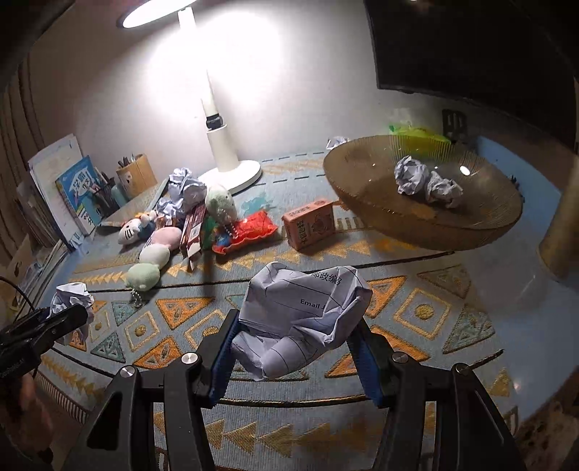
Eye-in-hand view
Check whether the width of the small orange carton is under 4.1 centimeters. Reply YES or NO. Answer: NO
